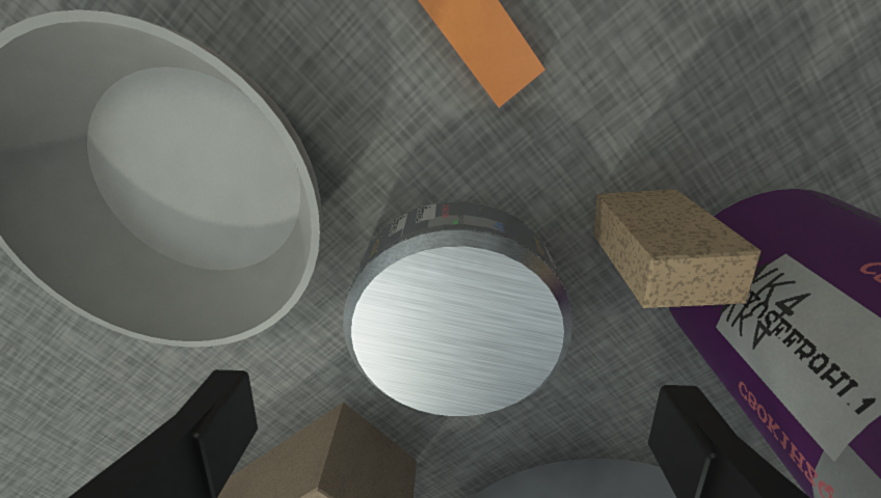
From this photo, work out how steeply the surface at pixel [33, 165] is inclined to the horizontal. About 65 deg.
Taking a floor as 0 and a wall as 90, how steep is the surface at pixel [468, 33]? About 0 deg.
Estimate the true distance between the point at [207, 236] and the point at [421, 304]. About 9.1 cm.
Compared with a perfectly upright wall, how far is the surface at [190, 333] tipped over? About 10 deg.
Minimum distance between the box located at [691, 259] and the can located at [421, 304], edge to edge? About 1.9 cm.
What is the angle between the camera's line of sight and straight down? About 27 deg.
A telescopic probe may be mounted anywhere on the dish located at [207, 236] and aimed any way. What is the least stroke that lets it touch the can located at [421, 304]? About 1.5 cm.
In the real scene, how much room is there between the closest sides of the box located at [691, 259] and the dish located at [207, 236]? About 9.7 cm.
